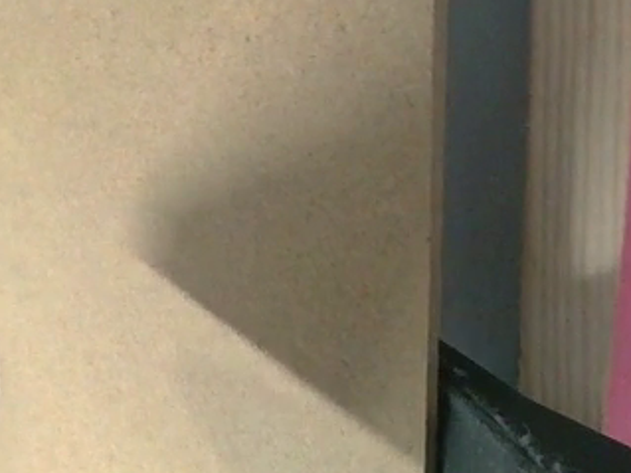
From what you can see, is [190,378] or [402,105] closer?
[402,105]

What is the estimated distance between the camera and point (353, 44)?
0.383 feet

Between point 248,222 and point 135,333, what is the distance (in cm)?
5.4

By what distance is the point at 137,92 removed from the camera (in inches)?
6.12

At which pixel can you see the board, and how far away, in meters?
(127, 68), 0.155 meters

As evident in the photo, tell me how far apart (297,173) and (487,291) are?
1.58 inches

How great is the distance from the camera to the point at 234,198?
145mm

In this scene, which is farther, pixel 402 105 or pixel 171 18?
pixel 171 18

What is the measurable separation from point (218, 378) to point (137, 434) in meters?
0.044

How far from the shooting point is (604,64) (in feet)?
0.402

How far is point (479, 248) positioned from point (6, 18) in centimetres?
11.3

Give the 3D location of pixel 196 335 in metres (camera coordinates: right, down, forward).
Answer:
(-0.024, 0.019, 0.167)

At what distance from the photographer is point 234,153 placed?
0.141 metres

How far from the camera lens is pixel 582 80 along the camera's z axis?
0.125m

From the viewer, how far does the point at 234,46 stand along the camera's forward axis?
13.3 centimetres

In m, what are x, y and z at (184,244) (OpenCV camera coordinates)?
(-0.025, 0.001, 0.160)

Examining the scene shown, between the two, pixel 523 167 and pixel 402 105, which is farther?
pixel 523 167

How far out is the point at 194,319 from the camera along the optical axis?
16.6 cm
